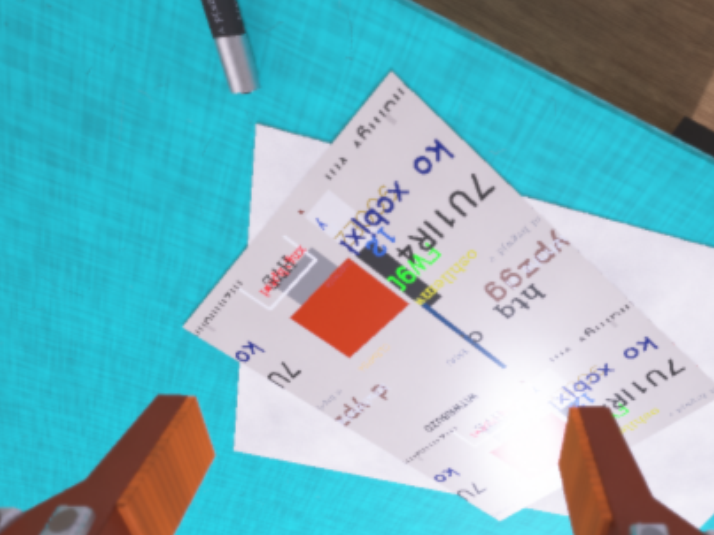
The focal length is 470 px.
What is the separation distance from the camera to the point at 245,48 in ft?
0.729

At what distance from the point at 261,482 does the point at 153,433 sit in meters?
0.319

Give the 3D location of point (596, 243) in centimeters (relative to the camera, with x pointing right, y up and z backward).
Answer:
(13.5, 1.4, -24.3)

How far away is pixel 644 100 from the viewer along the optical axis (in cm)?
99.4

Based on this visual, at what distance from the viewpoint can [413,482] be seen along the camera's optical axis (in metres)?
0.374

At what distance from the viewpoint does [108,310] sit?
1.091 feet

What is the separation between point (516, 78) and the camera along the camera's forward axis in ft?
0.695

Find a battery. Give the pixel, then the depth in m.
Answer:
[225, 25], 0.215 m

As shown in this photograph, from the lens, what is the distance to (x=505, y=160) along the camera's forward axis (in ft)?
0.760

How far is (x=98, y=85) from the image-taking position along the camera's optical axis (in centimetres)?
25.6

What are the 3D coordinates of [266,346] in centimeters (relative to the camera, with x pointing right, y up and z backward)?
(-5.5, -5.2, -32.4)

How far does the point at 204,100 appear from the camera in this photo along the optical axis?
0.249m
